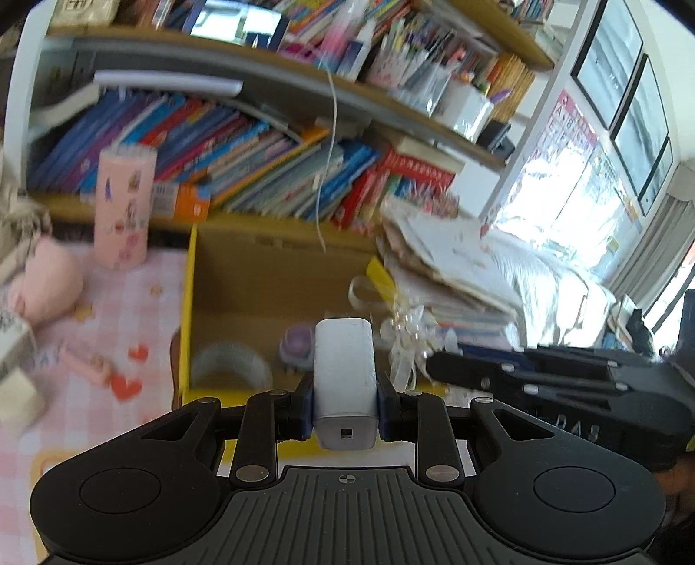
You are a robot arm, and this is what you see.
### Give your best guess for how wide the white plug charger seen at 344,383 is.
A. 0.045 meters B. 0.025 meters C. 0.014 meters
B

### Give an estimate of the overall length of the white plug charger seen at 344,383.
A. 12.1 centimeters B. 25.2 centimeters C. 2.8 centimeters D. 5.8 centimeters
D

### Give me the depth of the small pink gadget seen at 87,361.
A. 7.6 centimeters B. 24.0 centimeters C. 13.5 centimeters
B

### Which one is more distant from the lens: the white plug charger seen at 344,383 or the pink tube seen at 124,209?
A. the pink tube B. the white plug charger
A

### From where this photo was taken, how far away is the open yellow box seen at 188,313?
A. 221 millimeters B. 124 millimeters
A

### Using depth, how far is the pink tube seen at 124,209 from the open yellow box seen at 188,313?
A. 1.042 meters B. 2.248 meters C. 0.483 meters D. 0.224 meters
D

